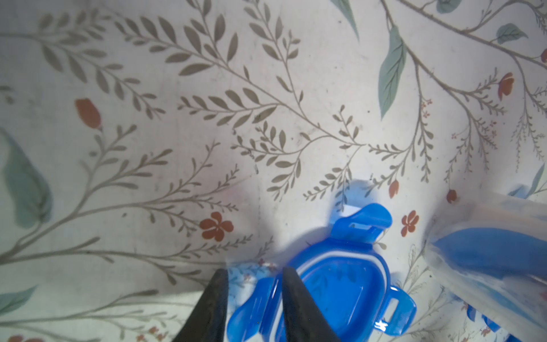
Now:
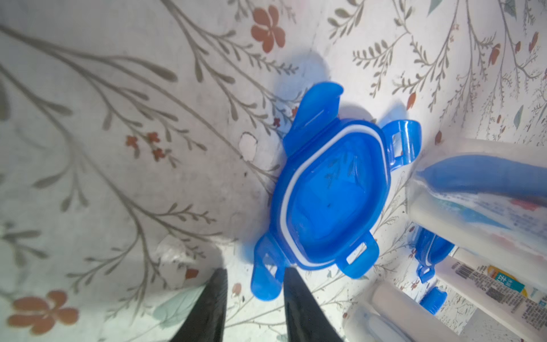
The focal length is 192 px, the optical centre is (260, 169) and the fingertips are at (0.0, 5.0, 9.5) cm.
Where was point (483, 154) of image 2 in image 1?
[502, 227]
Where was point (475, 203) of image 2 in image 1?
[503, 289]
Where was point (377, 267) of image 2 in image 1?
[416, 333]
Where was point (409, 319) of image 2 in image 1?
out of view
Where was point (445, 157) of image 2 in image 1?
[457, 228]
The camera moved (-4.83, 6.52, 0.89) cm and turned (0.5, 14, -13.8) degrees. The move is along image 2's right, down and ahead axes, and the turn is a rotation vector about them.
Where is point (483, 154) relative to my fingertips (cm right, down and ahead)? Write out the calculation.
Same point in image 1: (502, 227)
Lens distortion: small
With the camera's turn undone = (502, 227) rotated by (-0.5, -14, 13.8) degrees = (393, 256)
Shift in y = 256 - 154 = 102 px
Pixels from centre = 256 - 169 = 87 px
Depth = (focal length × move down - pixels from centre × move ahead) / shift = (192 × 6.52 - 87 × 0.89) / 102 = (1251.84 - 77.43) / 102 = 1174.41 / 102 = 11.5 cm
Right of the camera = (x - centre x) × depth / focal length = (483 - 260) × 11.5 / 192 = 13.4 cm
Down from the camera = (y - centre y) × depth / focal length = (154 - 169) × 11.5 / 192 = -0.9 cm
Offset = (right, down, depth) - fingertips = (13.4, -0.9, 11.5) - (0.0, 5.0, 9.5) = (13.4, -5.9, 2.0) cm
Between the fingers? no
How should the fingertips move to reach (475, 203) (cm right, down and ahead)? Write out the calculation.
Same point in image 1: (503, 289)
Lens distortion: small
With the camera's turn undone = (503, 289) rotated by (-0.5, -14, 13.8) degrees = (384, 305)
Shift in y = 305 - 203 = 102 px
Pixels from centre = 305 - 169 = 136 px
Depth = (focal length × move down - pixels from centre × move ahead) / shift = (192 × 6.52 - 136 × 0.89) / 102 = (1251.84 - 121.04) / 102 = 1130.8 / 102 = 11.1 cm
Right of the camera = (x - centre x) × depth / focal length = (475 - 260) × 11.1 / 192 = 12.4 cm
Down from the camera = (y - centre y) × depth / focal length = (203 - 169) × 11.1 / 192 = 2.0 cm
Offset = (right, down, depth) - fingertips = (12.4, 2.0, 11.1) - (0.0, 5.0, 9.5) = (12.4, -3.0, 1.6) cm
Between the fingers? no
